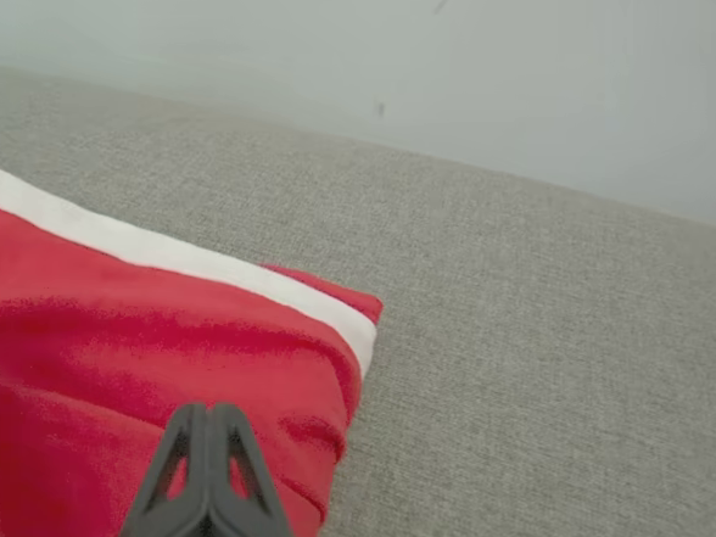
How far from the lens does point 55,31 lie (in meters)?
0.58

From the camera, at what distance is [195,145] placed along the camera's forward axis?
282 mm

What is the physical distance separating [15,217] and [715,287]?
10.04 inches

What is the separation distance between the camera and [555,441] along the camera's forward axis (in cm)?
18.9

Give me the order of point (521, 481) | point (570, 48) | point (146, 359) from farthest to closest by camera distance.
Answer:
point (570, 48)
point (521, 481)
point (146, 359)

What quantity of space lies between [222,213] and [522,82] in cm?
36.2

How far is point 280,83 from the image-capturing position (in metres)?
0.57

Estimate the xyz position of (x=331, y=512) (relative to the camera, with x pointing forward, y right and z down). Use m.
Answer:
(0.155, -0.006, 0.064)

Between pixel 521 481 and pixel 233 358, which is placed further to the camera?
pixel 521 481

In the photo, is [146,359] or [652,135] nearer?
[146,359]

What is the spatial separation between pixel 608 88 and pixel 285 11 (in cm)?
25.8

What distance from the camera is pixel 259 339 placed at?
0.14m

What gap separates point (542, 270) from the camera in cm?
25.1

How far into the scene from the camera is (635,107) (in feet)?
1.73

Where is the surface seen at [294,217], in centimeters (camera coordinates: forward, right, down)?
(24.7, -2.6, -2.1)

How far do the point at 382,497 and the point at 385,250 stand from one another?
104 mm

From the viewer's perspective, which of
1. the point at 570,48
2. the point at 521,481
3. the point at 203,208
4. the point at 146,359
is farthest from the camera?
the point at 570,48

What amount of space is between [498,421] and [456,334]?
0.03 m

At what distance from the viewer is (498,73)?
1.736ft

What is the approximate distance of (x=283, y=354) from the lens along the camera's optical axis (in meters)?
0.14

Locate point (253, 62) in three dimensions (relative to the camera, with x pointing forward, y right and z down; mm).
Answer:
(563, -96, -188)

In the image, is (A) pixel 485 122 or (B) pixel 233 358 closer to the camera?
(B) pixel 233 358

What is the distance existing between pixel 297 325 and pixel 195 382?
0.099 feet
